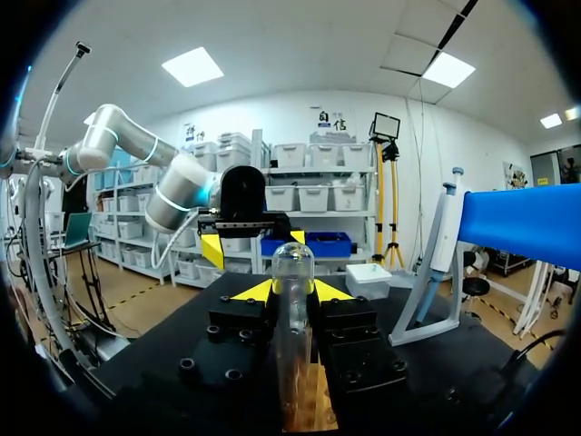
Who's farther from the camera here, the spot at (370, 91) or the spot at (267, 173)? The spot at (370, 91)
how far away is the spot at (328, 130) from the camera in this shot 2.27 m
What's the length of the vector from the spot at (370, 91) to the spot at (393, 198)? 1.62 m
Judging by depth only, is the spot at (164, 109) nearer to the viewer than the spot at (326, 211)? Nope
Which of the spot at (450, 147) or the spot at (393, 198) is the shorter distance from the camera? The spot at (393, 198)
